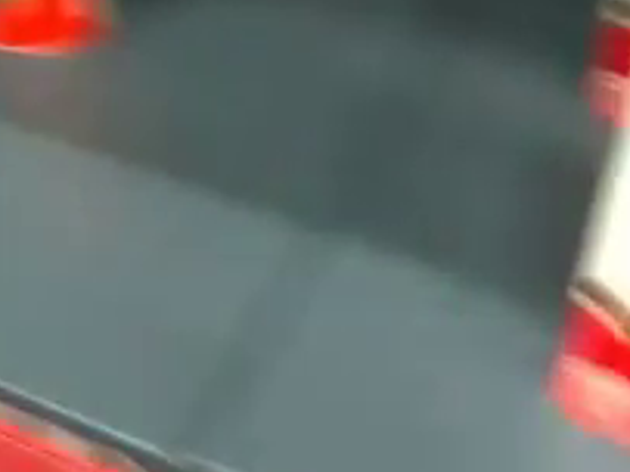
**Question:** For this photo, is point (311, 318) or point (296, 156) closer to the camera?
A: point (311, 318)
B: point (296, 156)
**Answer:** A

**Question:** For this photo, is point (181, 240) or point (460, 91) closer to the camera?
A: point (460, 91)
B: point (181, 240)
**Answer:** B

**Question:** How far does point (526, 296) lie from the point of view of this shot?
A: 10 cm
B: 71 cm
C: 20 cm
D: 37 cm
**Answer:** D

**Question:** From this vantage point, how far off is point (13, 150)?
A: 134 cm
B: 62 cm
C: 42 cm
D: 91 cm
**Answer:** C

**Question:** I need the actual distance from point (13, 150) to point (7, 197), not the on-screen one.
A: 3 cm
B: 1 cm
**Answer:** A

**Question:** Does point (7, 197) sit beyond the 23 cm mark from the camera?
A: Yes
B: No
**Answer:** A

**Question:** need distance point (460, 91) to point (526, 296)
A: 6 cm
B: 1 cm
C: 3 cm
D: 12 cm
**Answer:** D

